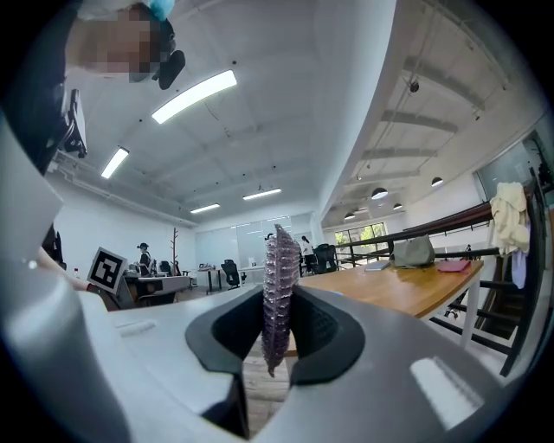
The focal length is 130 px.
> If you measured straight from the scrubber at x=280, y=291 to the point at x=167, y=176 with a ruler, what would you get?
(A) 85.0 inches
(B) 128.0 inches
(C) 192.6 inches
(C) 192.6 inches
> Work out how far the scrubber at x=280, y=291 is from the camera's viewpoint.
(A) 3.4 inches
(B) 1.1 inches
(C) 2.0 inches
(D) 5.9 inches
(A) 3.4 inches
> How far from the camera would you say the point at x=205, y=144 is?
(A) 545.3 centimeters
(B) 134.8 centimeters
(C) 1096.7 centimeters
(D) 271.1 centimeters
(D) 271.1 centimeters
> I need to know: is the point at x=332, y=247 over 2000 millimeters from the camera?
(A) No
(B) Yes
(B) Yes
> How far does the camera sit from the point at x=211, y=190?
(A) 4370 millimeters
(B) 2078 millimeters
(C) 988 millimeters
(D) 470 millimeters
(A) 4370 millimeters
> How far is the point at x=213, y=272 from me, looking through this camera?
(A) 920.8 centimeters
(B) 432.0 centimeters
(B) 432.0 centimeters
